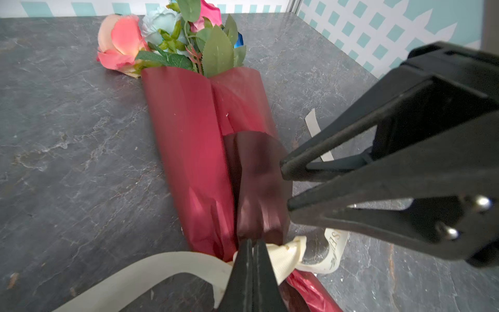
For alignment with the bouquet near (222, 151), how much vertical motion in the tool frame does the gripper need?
19 mm up.

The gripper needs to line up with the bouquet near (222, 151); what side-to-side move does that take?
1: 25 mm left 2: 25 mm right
1

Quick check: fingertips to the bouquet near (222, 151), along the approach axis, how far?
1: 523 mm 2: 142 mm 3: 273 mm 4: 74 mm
4

